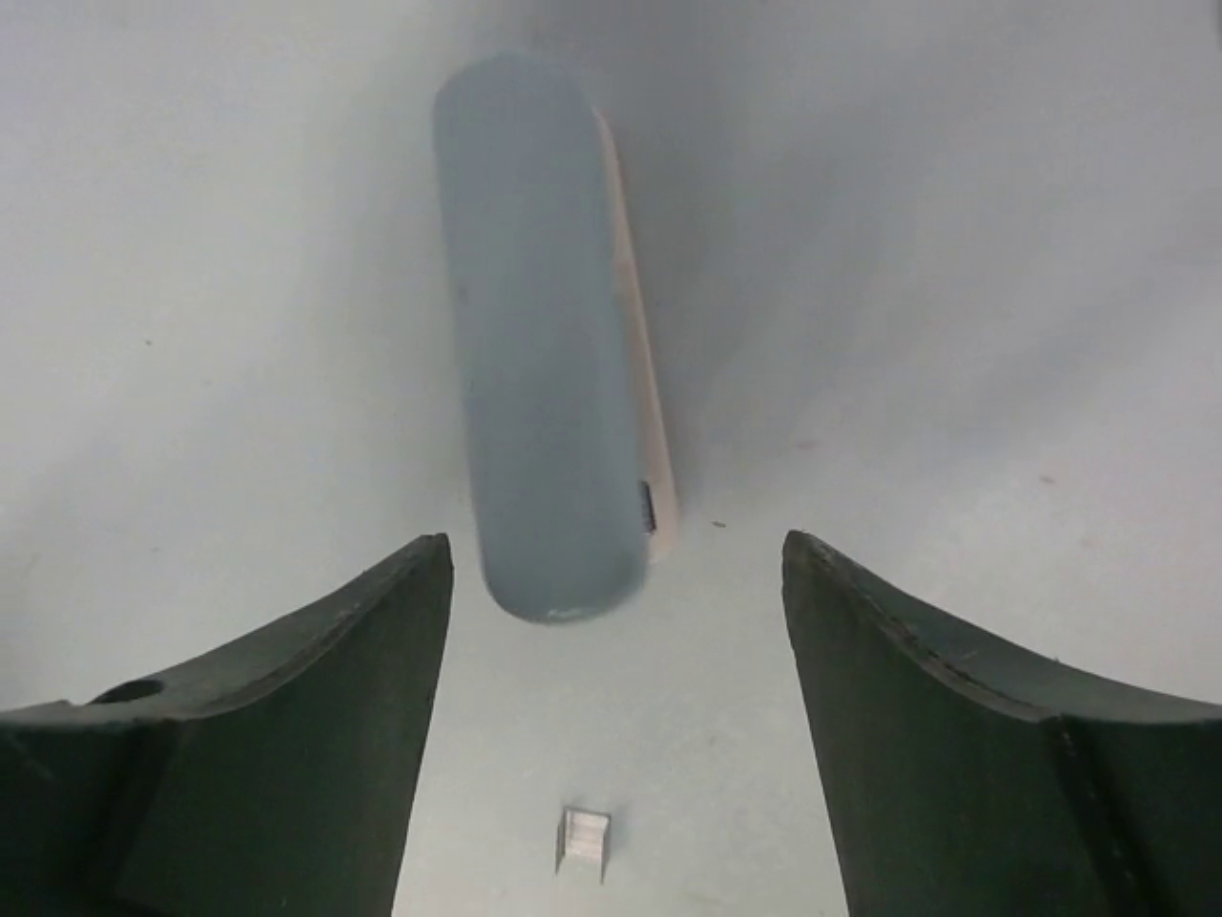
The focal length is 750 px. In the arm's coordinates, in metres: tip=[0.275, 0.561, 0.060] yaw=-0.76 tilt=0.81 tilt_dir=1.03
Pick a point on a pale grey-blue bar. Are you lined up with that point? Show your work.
Pale grey-blue bar: at (547, 440)
Spot straight below the gripper: (613, 548)
Offset right in the image ≈ -0.006 m
Offset up in the image ≈ 0.023 m
Image right, in the arm's axes = (cos(yaw), sin(yaw)) = (cos(-0.76), sin(-0.76)) = (0.725, -0.689)
Image up, in the arm's axes = (-sin(yaw), cos(yaw)) = (0.689, 0.725)
Move = offset right × image right + offset up × image up = -0.006 × (0.725, -0.689) + 0.023 × (0.689, 0.725) = (0.011, 0.021) m
Goal = tip + move = (0.275, 0.561) + (0.011, 0.021) = (0.286, 0.582) m
Length of the move = √(0.011² + 0.021²) = 0.024 m
Lined up (within 0.02 m)? 0.024 ≥ 0.02, so no
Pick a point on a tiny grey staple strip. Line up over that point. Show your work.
Tiny grey staple strip: at (583, 837)
Spot straight below the gripper: (613, 548)
Offset right in the image ≈ -0.018 m
Offset up in the image ≈ -0.087 m
Image right, in the arm's axes = (cos(yaw), sin(yaw)) = (cos(-0.76), sin(-0.76)) = (0.725, -0.689)
Image up, in the arm's axes = (-sin(yaw), cos(yaw)) = (0.689, 0.725)
Move = offset right × image right + offset up × image up = -0.018 × (0.725, -0.689) + (-0.087) × (0.689, 0.725) = (-0.073, -0.051) m
Goal = tip + move = (0.275, 0.561) + (-0.073, -0.051) = (0.202, 0.510) m
Length of the move = √((-0.073)² + (-0.051)²) = 0.089 m
Lined up already (within 0.02 m)? 0.089 ≥ 0.02, so no
